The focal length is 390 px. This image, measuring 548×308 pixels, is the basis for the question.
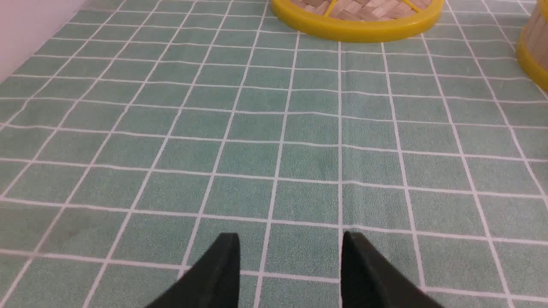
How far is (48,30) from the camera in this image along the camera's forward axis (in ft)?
1.496

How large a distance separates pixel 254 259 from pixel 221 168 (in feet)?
0.275

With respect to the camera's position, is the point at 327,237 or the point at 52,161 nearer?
the point at 327,237

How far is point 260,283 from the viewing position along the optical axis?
226 millimetres

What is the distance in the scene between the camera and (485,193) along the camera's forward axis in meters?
0.278

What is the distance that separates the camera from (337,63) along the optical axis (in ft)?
1.345

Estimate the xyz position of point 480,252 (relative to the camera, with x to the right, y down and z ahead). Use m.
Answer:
(0.127, 0.059, 0.243)

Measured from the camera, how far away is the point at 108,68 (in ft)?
1.306

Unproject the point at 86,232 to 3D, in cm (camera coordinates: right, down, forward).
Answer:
(-12.4, 4.8, 25.2)

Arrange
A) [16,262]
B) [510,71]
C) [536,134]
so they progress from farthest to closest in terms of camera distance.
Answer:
[510,71]
[536,134]
[16,262]

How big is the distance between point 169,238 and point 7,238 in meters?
0.103

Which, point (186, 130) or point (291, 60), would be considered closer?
point (186, 130)

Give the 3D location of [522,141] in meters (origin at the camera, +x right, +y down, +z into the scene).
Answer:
(0.201, -0.014, 0.318)

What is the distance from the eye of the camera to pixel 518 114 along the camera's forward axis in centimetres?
34.6

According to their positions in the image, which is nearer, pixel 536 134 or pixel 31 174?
pixel 31 174

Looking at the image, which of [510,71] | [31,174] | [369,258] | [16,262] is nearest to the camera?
[369,258]

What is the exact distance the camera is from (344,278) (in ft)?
0.354

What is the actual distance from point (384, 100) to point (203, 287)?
31.2 cm

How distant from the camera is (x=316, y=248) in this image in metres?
0.244

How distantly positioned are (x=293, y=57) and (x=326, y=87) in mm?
66

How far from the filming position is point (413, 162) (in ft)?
0.985

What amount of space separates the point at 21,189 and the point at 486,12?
55.0 centimetres

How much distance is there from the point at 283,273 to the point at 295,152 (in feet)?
0.349
